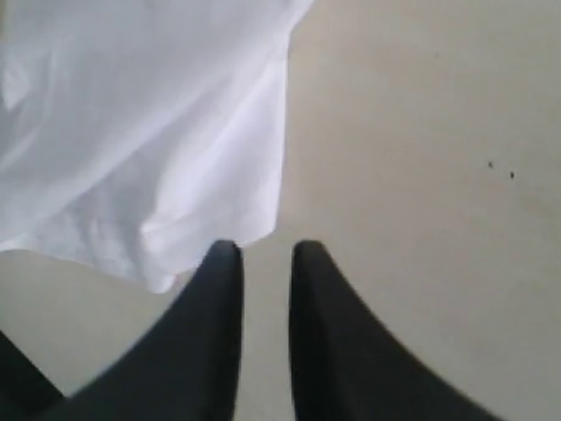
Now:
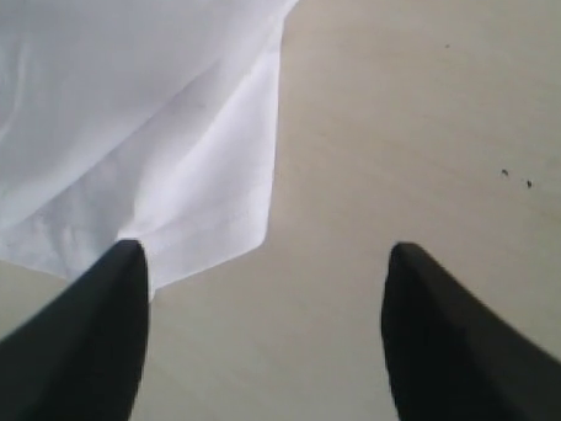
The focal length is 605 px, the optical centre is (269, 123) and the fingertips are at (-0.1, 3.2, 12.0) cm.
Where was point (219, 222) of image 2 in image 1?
[233, 214]
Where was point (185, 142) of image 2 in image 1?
[201, 142]
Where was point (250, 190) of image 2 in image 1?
[260, 185]
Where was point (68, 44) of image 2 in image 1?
[93, 57]
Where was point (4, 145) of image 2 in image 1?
[35, 147]
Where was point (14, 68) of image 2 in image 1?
[43, 78]
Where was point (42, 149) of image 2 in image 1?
[71, 151]
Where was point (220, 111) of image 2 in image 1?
[233, 115]
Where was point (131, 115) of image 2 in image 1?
[151, 119]
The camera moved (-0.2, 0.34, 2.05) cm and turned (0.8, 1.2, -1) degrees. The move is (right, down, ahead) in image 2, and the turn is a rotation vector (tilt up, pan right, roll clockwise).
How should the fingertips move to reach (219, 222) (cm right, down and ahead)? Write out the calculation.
Match in image 1: (233, 214)
Lens distortion: small
Without the rotation = (233, 214) rotated by (-0.8, -1.2, 1) degrees = (219, 222)
Disparity in x = 219 - 219 = 0 px, too small to triangulate
Depth ≈ 22.2 cm
Right of the camera = (x - centre x) × depth / focal length = (219 - 269) × 22.2 / 605 = -1.8 cm
Down from the camera = (y - centre y) × depth / focal length = (222 - 123) × 22.2 / 605 = 3.6 cm
Offset = (right, down, depth) - fingertips = (-1.8, 3.6, 22.2) - (-0.1, 3.2, 12.0) = (-1.7, 0.4, 10.2) cm
Between the fingers? no
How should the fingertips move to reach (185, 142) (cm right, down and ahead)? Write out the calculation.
Match in image 1: (201, 142)
Lens distortion: small
Without the rotation = (201, 142) rotated by (-0.8, -1.2, 1) degrees = (188, 149)
Disparity in y = 149 - 142 = 7 px, too small to triangulate
Depth ≈ 21.7 cm
Right of the camera = (x - centre x) × depth / focal length = (185 - 269) × 21.7 / 605 = -3.0 cm
Down from the camera = (y - centre y) × depth / focal length = (142 - 123) × 21.7 / 605 = 0.7 cm
Offset = (right, down, depth) - fingertips = (-3.0, 0.7, 21.7) - (-0.1, 3.2, 12.0) = (-2.9, -2.5, 9.7) cm
Between the fingers? no
